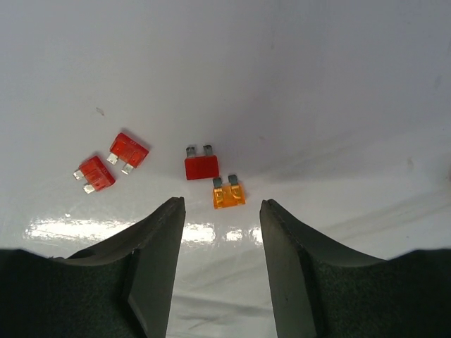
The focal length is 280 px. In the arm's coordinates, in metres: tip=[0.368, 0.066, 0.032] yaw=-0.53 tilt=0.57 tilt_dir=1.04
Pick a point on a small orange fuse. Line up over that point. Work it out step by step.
Small orange fuse: pixel (229, 195)
Going straight down, the gripper lands at: (217, 194)
Gap right in the picture ≈ 0.006 m
Gap up in the picture ≈ -0.001 m
Picture right, in the arm's axes = (cos(yaw), sin(yaw)) = (cos(-0.53), sin(-0.53)) = (0.863, -0.506)
Picture up, in the arm's axes = (-sin(yaw), cos(yaw)) = (0.506, 0.863)
Move = gap right × picture right + gap up × picture up = 0.006 × (0.863, -0.506) + (-0.001) × (0.506, 0.863) = (0.005, -0.004) m
Goal = tip + move = (0.368, 0.066) + (0.005, -0.004) = (0.373, 0.062) m
Distance to move = √(0.005² + (-0.004)²) = 0.006 m
Lined up already (within 0.02 m)? 0.006 < 0.02, so yes
